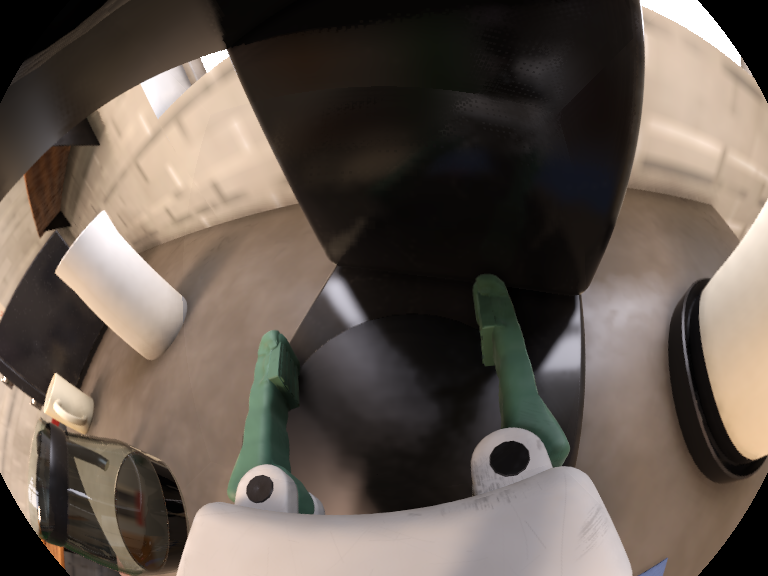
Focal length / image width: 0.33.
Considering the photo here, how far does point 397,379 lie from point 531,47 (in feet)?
0.486

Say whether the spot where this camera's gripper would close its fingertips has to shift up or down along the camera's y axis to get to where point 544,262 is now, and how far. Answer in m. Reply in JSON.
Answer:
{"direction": "up", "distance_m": 0.033}

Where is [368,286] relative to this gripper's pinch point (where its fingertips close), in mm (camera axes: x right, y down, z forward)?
(-8, -21, 38)

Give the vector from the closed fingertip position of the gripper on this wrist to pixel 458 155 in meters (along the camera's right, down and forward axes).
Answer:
(0.031, -0.072, -0.046)

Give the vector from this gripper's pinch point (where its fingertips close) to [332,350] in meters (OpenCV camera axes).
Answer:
(-0.027, 0.015, 0.008)

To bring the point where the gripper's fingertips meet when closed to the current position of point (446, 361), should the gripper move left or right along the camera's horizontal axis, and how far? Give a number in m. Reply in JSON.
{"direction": "right", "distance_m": 0.033}

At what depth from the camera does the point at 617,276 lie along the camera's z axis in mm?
157

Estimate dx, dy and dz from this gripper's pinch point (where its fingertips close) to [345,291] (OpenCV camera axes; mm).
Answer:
(-24, -18, 40)

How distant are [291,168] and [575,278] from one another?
0.163 m

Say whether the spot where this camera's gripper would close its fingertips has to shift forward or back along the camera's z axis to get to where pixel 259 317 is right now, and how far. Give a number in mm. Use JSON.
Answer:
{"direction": "forward", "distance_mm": 99}

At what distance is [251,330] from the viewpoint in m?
0.224

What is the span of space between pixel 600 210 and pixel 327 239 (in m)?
0.153

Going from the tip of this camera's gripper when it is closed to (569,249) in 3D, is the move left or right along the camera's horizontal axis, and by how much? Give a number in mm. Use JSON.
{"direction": "right", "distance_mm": 89}

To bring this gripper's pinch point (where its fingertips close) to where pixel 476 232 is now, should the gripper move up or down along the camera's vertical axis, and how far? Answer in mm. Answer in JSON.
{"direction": "up", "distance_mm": 47}

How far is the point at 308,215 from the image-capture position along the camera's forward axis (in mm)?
151

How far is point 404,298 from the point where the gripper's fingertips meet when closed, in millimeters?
31

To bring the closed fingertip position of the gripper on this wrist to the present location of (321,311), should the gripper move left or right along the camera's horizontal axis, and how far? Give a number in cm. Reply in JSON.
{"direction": "left", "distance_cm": 4.0}

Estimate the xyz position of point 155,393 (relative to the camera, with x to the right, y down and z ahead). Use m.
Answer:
(-0.271, 0.125, 0.200)

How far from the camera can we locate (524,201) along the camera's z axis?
92 mm

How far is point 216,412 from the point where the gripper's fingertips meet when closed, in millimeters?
173
